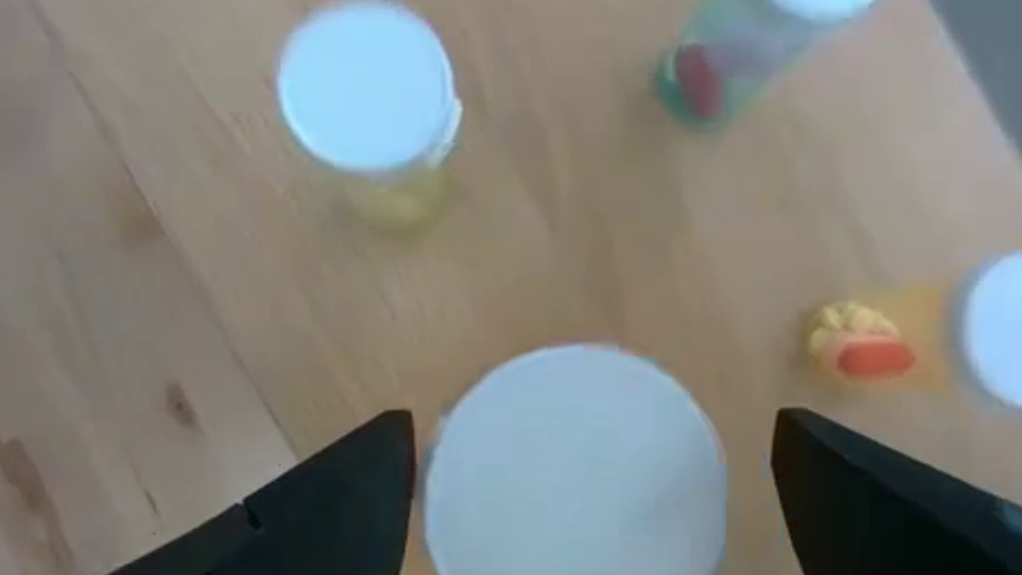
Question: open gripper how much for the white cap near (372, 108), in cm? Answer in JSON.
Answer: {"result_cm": 2.5}

